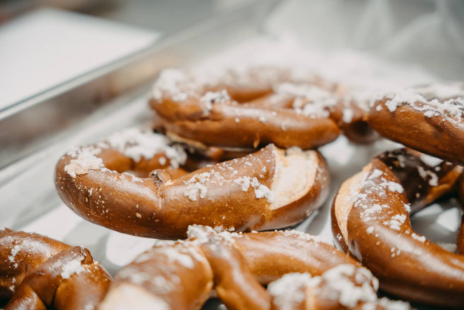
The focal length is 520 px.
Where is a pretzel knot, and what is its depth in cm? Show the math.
Location: (192, 192)
Opposite edges: (57, 183), (326, 190)
Apparent span = √((326 - 57)² + (190 - 183)²) = 269 px
Actual span ≈ 13.5 cm
Distance = focal length · actual span / apparent span = 520 · 13.5 / 269 = 26.1 cm
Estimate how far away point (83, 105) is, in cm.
36.8
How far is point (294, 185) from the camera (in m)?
0.28
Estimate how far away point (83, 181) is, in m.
0.26
